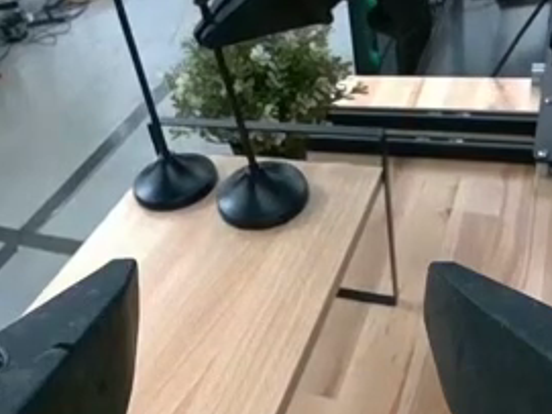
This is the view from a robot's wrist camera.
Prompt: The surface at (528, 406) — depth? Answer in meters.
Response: 0.080m

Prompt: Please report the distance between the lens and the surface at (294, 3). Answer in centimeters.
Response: 41.6cm

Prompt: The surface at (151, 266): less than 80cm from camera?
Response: yes

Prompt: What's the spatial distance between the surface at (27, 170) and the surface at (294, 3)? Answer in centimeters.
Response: 244.7cm

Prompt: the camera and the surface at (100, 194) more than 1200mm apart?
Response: yes

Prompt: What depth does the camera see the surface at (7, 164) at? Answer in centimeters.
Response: 269.6cm

